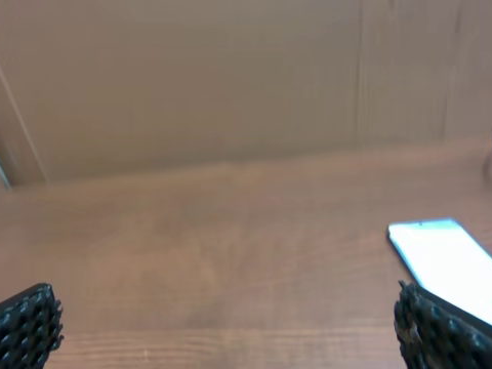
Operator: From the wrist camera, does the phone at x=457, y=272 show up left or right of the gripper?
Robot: Right, judging by the image.
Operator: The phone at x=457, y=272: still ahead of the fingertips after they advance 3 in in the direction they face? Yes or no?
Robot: yes
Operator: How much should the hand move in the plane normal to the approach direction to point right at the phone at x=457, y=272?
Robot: The gripper should go 8.8 in right and 5.4 in down.
